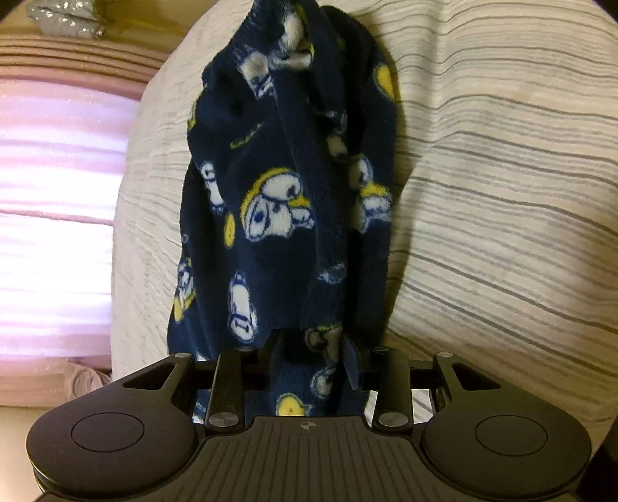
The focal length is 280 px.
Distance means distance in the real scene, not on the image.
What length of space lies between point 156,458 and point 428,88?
0.191 m

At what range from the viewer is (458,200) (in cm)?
11.8

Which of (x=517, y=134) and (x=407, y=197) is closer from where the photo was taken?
(x=517, y=134)

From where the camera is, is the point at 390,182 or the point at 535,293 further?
the point at 390,182

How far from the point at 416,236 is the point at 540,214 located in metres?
0.064

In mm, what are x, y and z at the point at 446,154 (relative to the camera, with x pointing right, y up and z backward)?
(72, 58, -122)

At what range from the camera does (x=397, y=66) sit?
0.137 m

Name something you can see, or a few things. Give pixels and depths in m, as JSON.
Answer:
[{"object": "bedspread", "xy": [502, 193], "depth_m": 0.102}]

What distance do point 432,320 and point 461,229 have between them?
4.6cm

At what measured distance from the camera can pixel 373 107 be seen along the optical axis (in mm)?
142

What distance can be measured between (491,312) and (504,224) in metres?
0.040

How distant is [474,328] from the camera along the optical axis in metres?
0.113

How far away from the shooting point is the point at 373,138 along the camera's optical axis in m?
0.141

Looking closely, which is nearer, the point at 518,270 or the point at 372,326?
the point at 518,270

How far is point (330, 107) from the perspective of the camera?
141 mm

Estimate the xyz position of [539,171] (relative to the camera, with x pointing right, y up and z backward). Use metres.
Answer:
(0.102, 0.043, -0.086)

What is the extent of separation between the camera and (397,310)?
0.464 feet

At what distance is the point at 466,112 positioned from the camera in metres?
0.111
